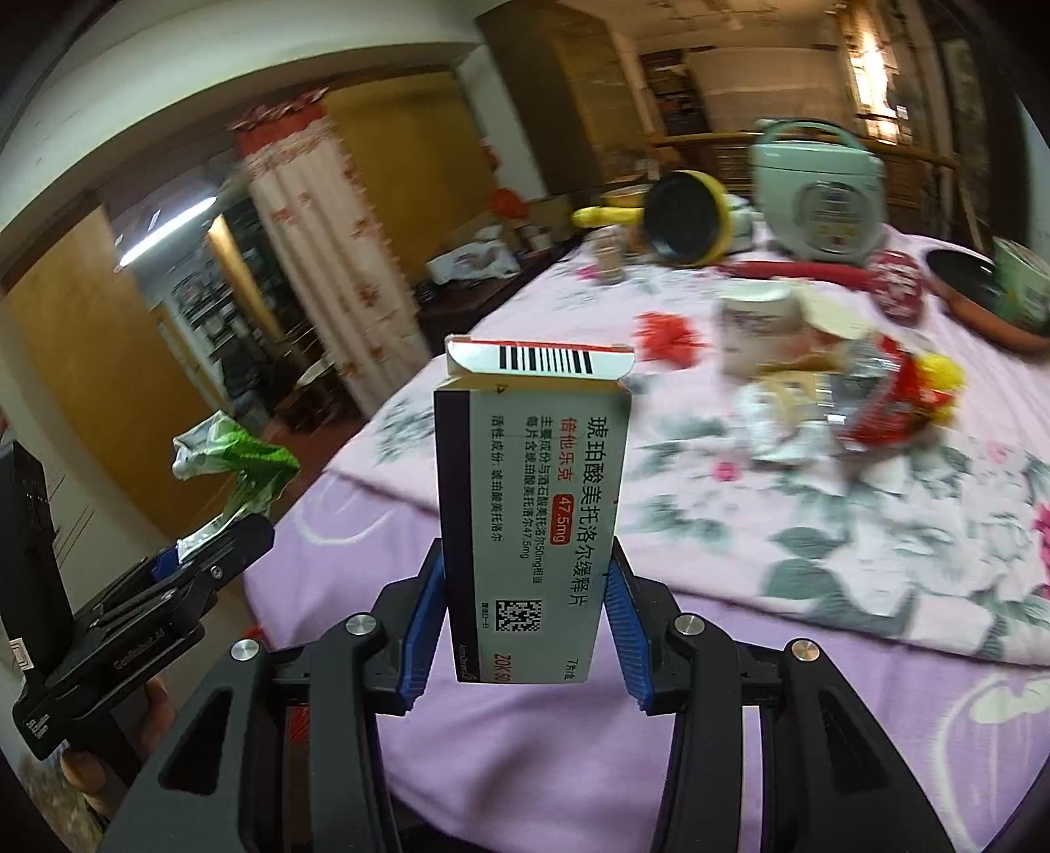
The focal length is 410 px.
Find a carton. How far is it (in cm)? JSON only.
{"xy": [530, 422], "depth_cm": 8.8}
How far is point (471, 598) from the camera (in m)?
0.103
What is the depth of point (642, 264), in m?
0.579
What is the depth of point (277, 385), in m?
3.241
